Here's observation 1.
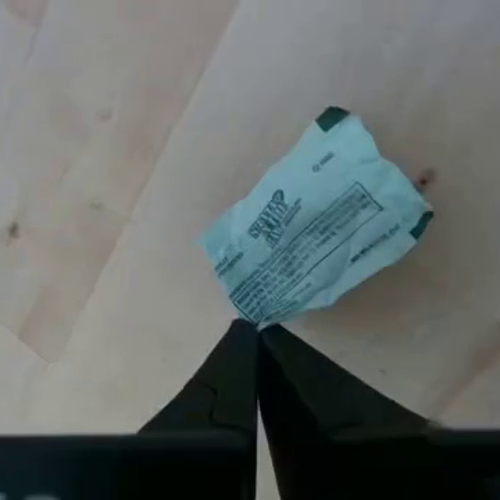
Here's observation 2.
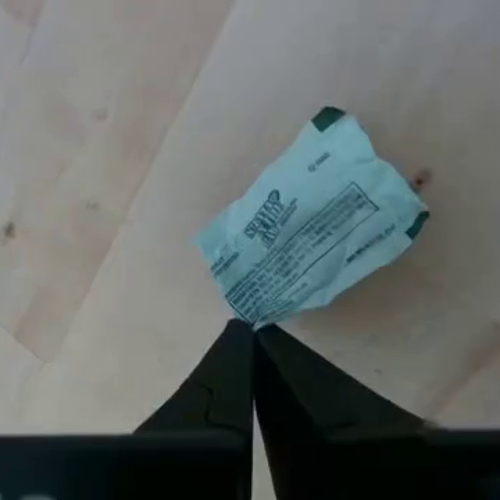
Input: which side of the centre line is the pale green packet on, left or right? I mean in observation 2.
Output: right
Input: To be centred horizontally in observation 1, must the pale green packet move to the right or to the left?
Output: left
